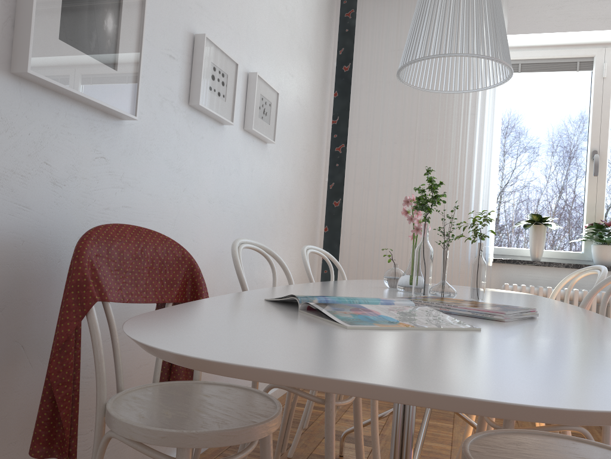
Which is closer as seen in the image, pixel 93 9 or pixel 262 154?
pixel 93 9

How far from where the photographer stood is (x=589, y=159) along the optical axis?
360cm

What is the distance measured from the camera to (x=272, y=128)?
274 centimetres

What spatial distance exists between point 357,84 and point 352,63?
0.23m

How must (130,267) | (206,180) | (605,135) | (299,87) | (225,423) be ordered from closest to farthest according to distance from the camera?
(225,423), (130,267), (206,180), (299,87), (605,135)

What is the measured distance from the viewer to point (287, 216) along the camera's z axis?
3175 mm

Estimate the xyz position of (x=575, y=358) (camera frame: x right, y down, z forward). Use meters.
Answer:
(0.36, 0.16, 0.71)

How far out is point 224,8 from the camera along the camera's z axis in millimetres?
2235

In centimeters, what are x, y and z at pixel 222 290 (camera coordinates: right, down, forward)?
(-37, 24, 240)

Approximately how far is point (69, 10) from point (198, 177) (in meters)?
0.86

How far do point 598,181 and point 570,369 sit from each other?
342 centimetres

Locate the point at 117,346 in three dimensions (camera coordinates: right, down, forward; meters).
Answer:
(-0.46, 0.26, 1.29)

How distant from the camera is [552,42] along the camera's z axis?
144 inches

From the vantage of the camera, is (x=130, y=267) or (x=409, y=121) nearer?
(x=130, y=267)

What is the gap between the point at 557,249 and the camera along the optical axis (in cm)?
367

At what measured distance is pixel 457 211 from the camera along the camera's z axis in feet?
11.6

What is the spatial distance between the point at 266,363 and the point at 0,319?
0.99 meters

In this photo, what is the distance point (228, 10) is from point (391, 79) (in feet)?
5.63

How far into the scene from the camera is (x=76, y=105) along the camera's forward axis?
1.45 metres

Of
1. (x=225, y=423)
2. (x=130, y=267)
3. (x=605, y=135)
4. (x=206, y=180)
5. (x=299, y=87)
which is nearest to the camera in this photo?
(x=225, y=423)

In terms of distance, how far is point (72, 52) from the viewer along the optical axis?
1.36 m

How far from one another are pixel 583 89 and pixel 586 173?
585 mm

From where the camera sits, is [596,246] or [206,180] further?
[596,246]
